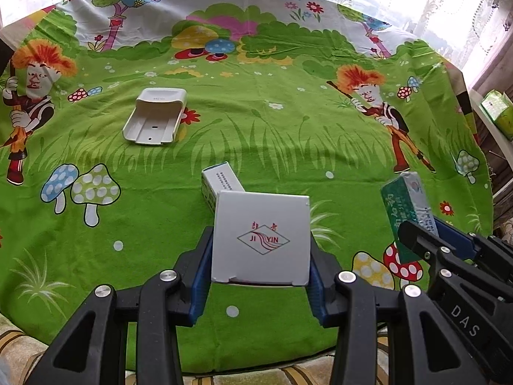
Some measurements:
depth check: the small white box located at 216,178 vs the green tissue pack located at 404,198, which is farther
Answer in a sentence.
It would be the small white box.
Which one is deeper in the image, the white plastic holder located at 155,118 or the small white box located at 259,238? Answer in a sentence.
The white plastic holder is further.
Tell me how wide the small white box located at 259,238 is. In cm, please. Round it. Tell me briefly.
Best guess: 4 centimeters.
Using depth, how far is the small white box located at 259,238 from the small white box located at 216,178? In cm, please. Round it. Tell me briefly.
Estimated: 10 centimeters.
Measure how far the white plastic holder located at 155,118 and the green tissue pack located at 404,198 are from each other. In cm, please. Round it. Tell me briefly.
Somewhere around 27 centimeters.
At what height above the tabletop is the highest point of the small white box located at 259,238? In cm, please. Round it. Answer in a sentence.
It reaches 11 centimeters.
